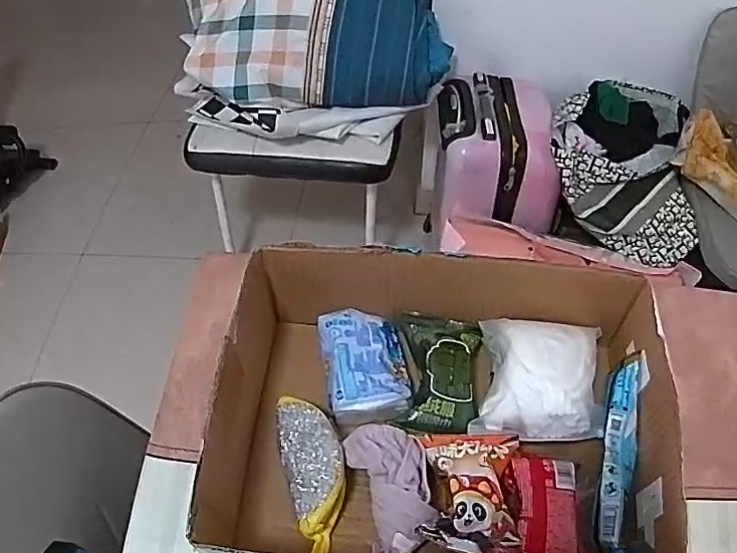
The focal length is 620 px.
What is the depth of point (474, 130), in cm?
108.3
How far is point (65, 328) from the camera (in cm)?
150.6
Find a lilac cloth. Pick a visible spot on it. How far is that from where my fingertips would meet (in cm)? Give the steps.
Where the fingertips would meet: pixel (343, 526), depth ≈ 13.1 cm
Lilac cloth: pixel (390, 456), depth ≈ 46.5 cm
Ahead = object depth - fingertip depth = 46.5 - 13.1 = 33.4 cm
Right of the fingertips ≈ 3.5 cm
Down from the fingertips ≈ 3.4 cm
Straight-line distance = √(ahead² + right² + down²) = √(33.4² + 3.5² + 3.4²) = 33.8 cm
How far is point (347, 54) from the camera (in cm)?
106.3
